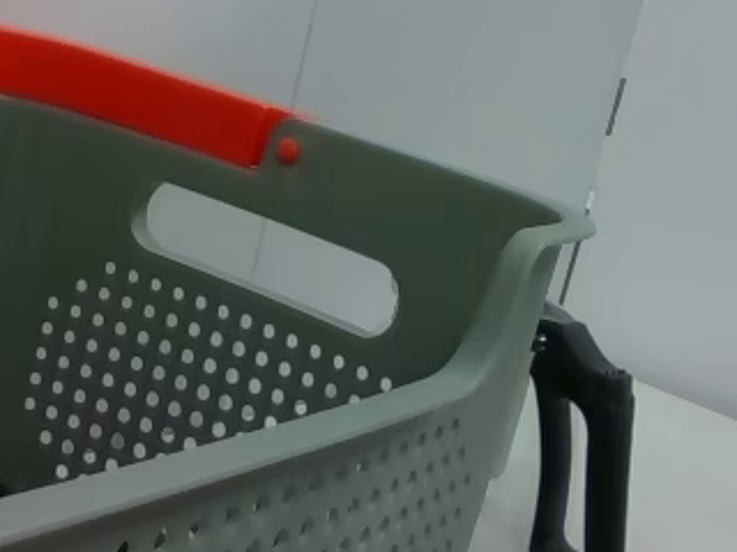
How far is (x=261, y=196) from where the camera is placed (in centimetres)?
48.4

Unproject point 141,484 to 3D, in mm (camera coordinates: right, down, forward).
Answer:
(-39, 36, 241)

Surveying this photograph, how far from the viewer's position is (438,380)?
1.121 ft

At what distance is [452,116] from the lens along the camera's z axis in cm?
83.6

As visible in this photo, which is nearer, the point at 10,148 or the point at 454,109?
the point at 10,148

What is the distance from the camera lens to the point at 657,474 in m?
0.813

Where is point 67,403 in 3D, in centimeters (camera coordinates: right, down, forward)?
(-11.1, 4.7, 51.9)

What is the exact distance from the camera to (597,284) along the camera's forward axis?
1.035m

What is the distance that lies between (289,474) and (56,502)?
6.9cm

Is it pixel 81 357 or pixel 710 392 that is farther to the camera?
pixel 710 392

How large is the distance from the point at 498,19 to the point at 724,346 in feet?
1.001

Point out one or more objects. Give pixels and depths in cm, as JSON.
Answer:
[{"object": "black teapot handle", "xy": [579, 447], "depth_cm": 63.9}]

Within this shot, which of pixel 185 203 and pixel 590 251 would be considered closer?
pixel 185 203

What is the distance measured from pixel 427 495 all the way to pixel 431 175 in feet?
0.398

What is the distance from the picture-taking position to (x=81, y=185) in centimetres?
51.2

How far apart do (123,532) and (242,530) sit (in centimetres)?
3.9

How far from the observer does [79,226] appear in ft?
1.687

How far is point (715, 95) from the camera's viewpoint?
98.1 centimetres
